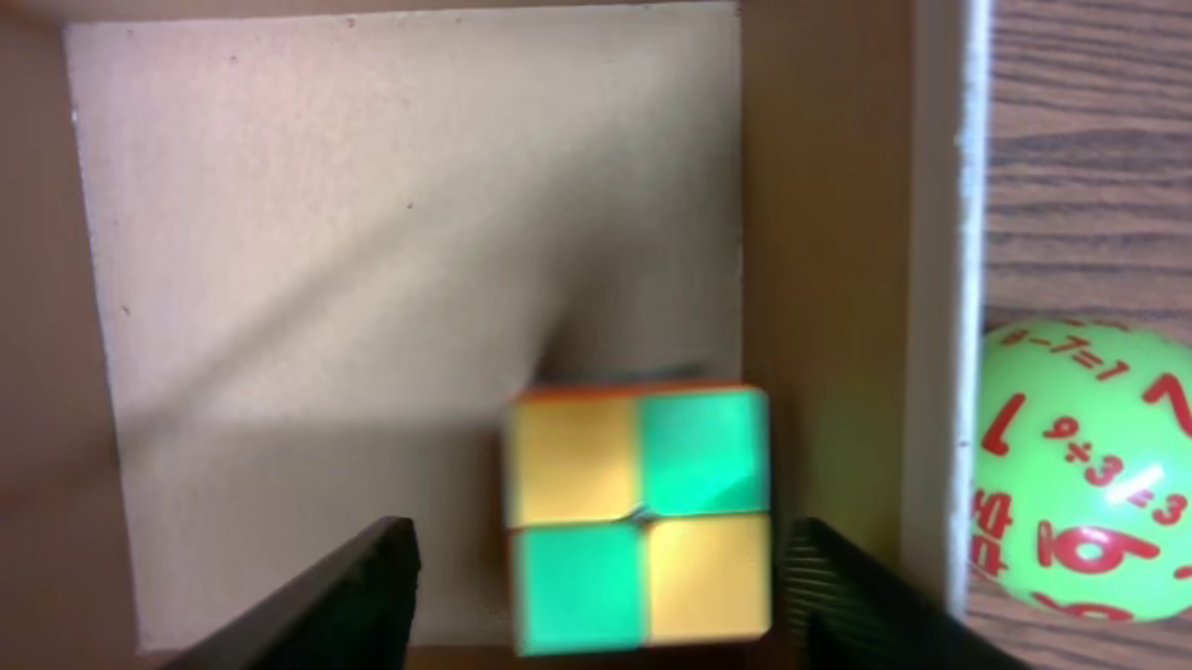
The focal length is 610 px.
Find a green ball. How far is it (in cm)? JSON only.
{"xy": [1083, 495], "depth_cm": 11.1}
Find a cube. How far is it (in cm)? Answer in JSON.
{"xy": [636, 462], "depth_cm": 9.9}
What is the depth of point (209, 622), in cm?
18.0
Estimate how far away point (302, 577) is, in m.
0.072
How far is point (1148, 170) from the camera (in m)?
0.162
